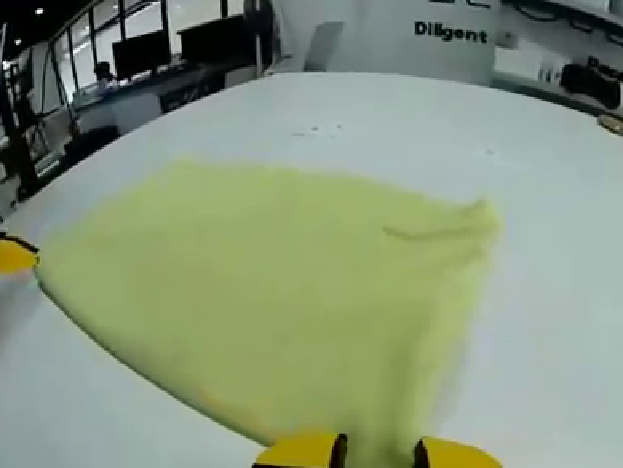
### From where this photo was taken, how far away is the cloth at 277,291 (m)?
0.187 m

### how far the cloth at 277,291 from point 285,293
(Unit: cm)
0.5 cm

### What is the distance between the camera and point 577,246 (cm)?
20.1 cm

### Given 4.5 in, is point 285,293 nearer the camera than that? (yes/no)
no

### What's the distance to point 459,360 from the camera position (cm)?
14.0 cm

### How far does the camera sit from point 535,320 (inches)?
6.0 in

